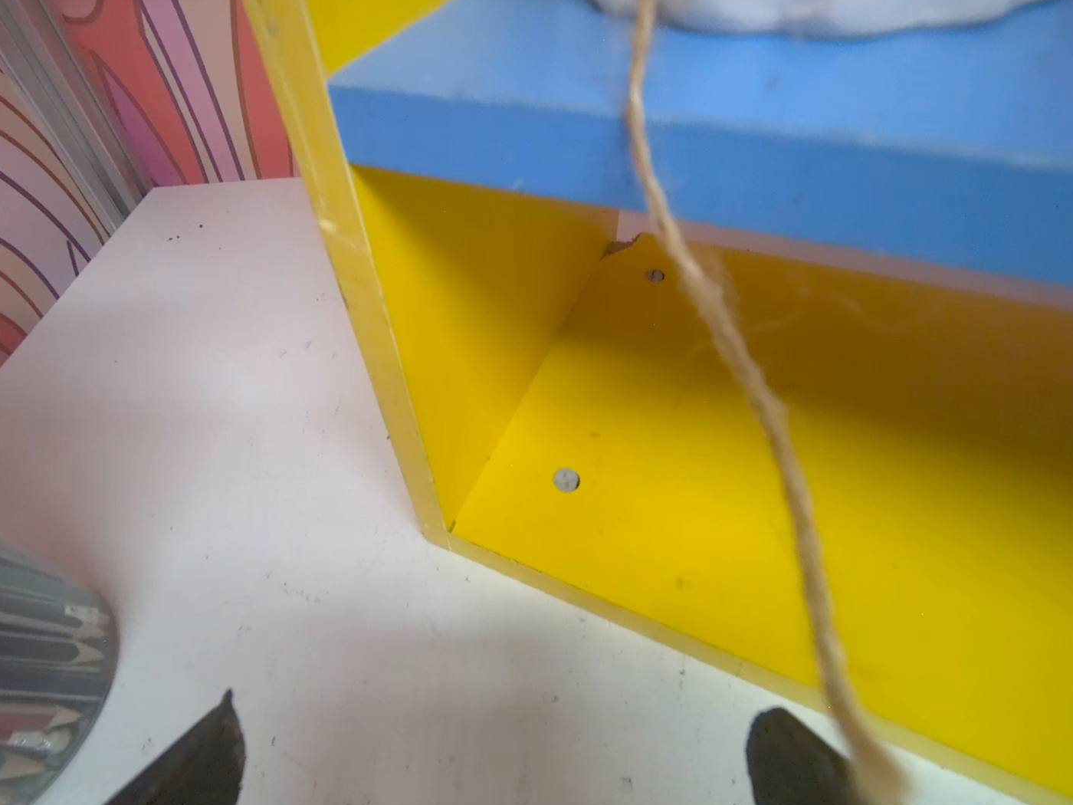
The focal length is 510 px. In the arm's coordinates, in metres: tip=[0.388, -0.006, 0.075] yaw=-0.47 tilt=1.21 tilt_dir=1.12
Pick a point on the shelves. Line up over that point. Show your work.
Shelves: pixel (1027, 469)
Where the gripper would land: (506, 804)
Error right in the image ≈ 0.182 m
Error up in the image ≈ 0.086 m
Image right, in the arm's axes = (cos(yaw), sin(yaw)) = (cos(-0.47), sin(-0.47)) = (0.892, -0.453)
Image up, in the arm's axes = (-sin(yaw), cos(yaw)) = (0.453, 0.892)
Move = error right × image right + error up × image up = 0.182 × (0.892, -0.453) + 0.086 × (0.453, 0.892) = (0.201, -0.006) m
Target = tip + move = (0.388, -0.006) + (0.201, -0.006) = (0.589, -0.012) m
Distance to move = √(0.201² + (-0.006)²) = 0.201 m
Lined up before the move (within 0.02 m)? 0.201 ≥ 0.02, so no
